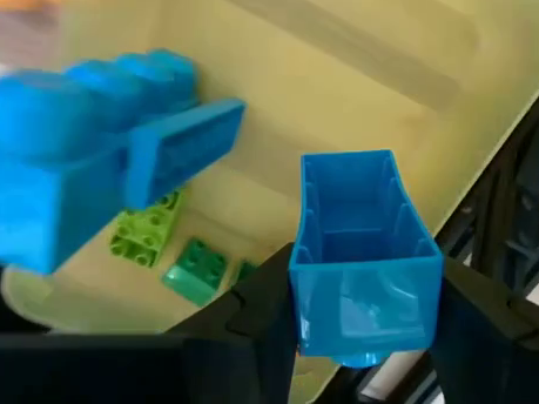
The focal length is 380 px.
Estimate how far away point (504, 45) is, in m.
0.213
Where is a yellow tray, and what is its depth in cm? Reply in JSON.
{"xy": [406, 67], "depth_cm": 21.9}
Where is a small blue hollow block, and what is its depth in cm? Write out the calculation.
Pixel: (356, 280)
Endpoints: (291, 258), (442, 258)
Apparent size = 442 − 291 = 151 px
Physical size ≈ 3.2 cm
Distance = focal length × physical size / apparent size = 380 × 3.2 / 151 = 8.1 cm
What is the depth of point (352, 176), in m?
0.130
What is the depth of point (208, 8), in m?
0.207
